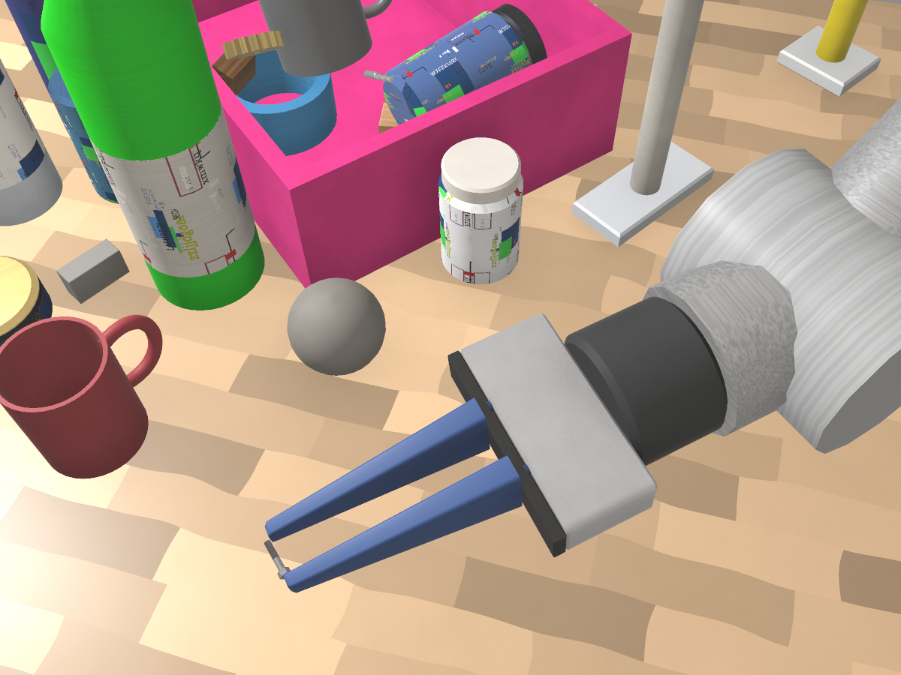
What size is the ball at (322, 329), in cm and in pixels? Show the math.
Real size: about 6.7 cm
Edges: (289, 338), (383, 314)
Size in the image = sqrt((383 - 289)^2 + (338 - 314)^2) = 97 px
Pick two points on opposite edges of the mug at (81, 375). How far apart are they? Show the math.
Real size: about 10.9 cm
Edges: (81, 319), (81, 478)
Size in the image = 478 - 319 = 159 px
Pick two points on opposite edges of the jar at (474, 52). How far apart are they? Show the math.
Real size: about 13.3 cm
Edges: (383, 94), (534, 26)
Size in the image = sqrt((534 - 383)^2 + (94 - 26)^2) = 166 px
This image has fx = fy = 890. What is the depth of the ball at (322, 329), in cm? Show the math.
Distance = focal length * real size / size in the image = 890 * 6.7 / 97 = 61.5 cm
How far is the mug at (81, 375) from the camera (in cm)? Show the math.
Distance = focal length * real size / size in the image = 890 * 10.9 / 159 = 61.0 cm
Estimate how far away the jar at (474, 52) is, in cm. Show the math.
Distance = focal length * real size / size in the image = 890 * 13.3 / 166 = 71.3 cm
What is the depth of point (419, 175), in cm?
66.1
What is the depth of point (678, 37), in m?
0.611
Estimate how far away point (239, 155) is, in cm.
67.5
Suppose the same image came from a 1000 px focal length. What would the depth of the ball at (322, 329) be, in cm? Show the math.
Distance = focal length * real size / size in the image = 1000 * 6.7 / 97 = 69.1 cm
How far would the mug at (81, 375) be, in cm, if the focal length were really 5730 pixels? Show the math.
Distance = focal length * real size / size in the image = 5730 * 10.9 / 159 = 392.8 cm
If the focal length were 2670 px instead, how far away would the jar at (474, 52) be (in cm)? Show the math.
Distance = focal length * real size / size in the image = 2670 * 13.3 / 166 = 213.9 cm
